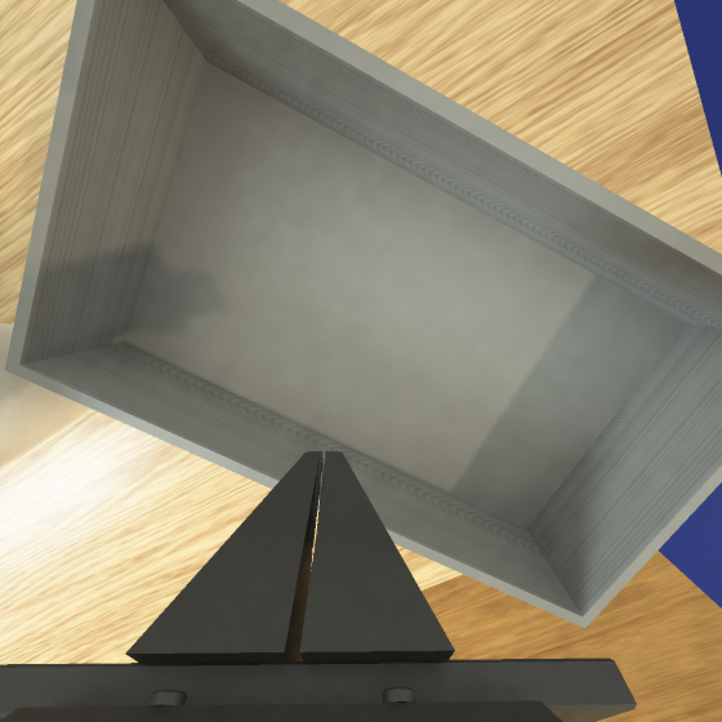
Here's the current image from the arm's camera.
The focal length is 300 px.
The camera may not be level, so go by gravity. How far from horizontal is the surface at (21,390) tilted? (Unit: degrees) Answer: 84
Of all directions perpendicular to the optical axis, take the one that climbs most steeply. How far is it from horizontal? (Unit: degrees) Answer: 14
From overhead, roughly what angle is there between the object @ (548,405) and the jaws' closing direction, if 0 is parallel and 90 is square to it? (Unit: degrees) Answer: 25
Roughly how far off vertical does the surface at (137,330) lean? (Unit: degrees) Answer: 90
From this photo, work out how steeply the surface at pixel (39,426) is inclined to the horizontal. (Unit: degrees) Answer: 82
